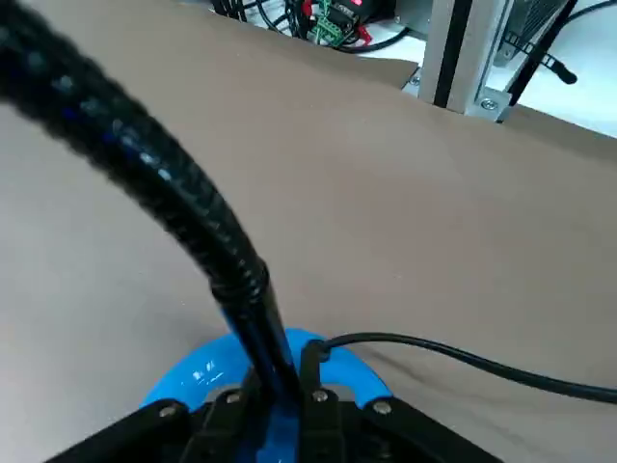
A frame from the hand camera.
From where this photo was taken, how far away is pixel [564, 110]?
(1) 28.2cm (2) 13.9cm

(1)

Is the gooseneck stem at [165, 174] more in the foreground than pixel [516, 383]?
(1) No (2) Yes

(2)

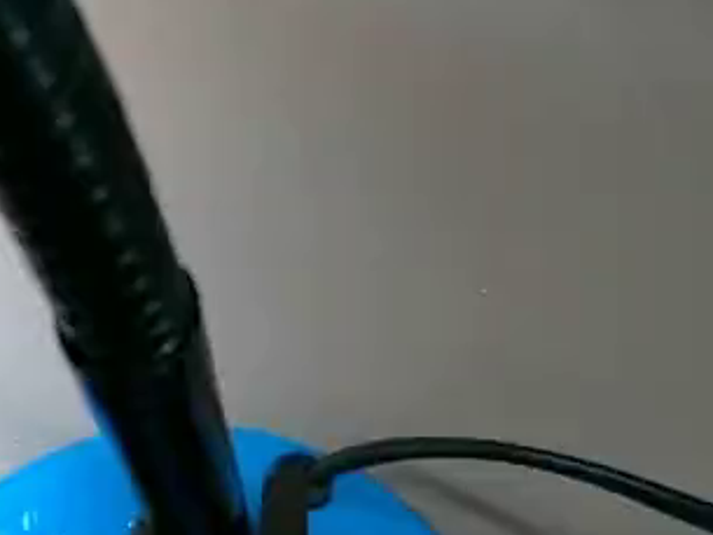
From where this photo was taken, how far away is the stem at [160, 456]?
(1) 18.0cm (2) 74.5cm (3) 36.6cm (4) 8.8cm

(4)

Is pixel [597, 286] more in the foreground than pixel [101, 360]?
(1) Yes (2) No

(2)

